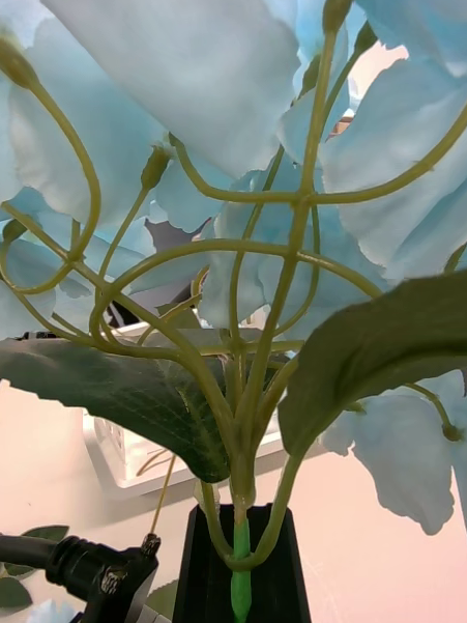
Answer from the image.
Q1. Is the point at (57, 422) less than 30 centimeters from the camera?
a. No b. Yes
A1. a

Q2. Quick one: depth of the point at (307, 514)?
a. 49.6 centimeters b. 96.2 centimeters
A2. a

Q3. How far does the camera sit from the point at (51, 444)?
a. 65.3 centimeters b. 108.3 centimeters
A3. a

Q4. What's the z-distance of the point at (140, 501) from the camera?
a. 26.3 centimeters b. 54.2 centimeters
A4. b

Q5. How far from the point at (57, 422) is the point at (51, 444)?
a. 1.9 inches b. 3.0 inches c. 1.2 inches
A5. a

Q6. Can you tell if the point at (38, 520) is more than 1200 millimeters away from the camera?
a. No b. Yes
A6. a

